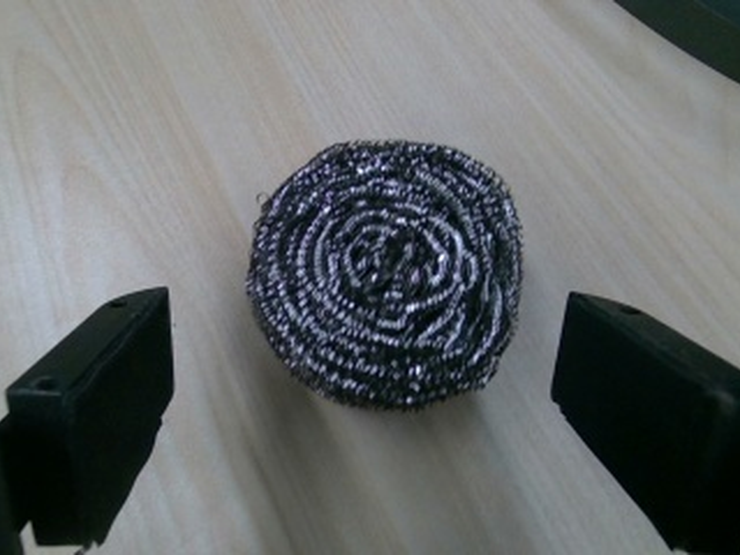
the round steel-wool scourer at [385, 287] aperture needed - 2 in
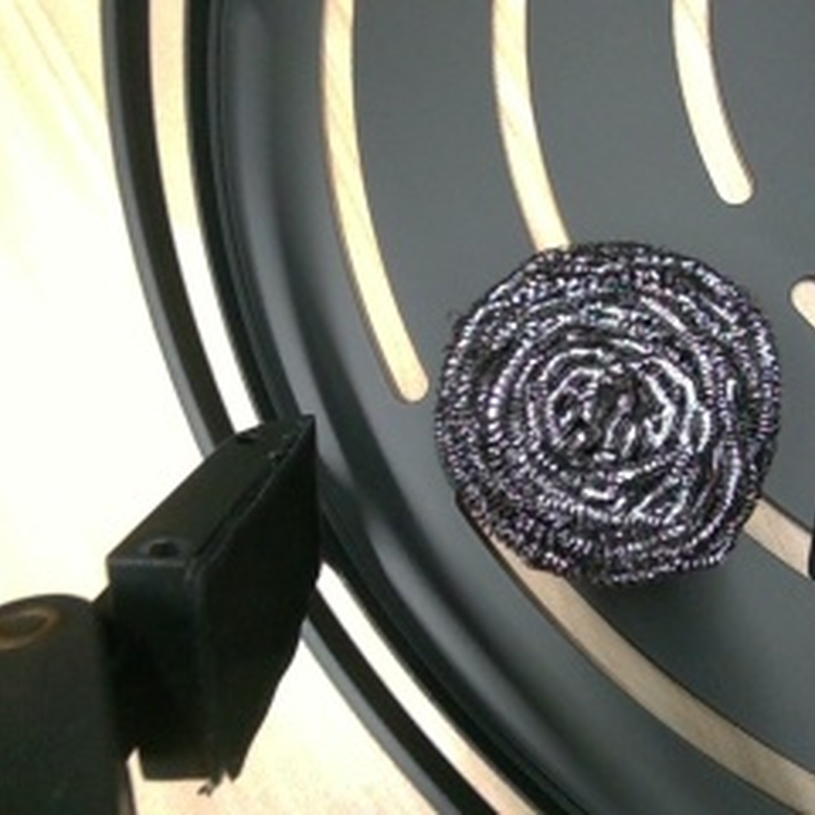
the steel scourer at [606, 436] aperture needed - 2 in
